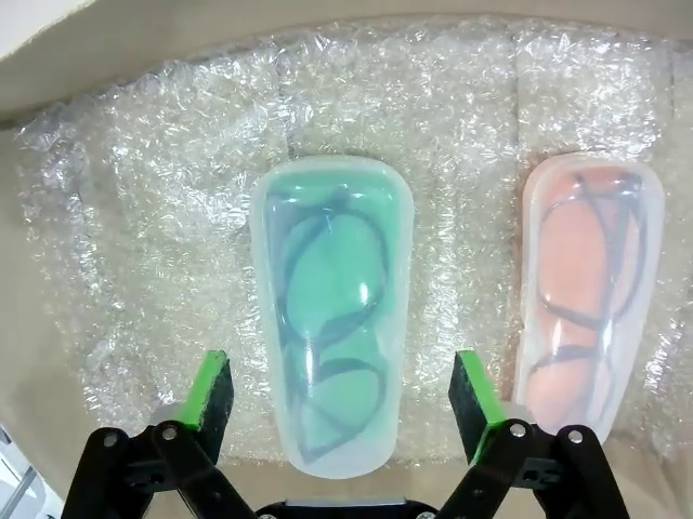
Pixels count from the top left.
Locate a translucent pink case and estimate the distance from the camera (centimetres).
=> x=589, y=303, 14.6 cm
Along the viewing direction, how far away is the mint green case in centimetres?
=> It's about 15.6 cm away.
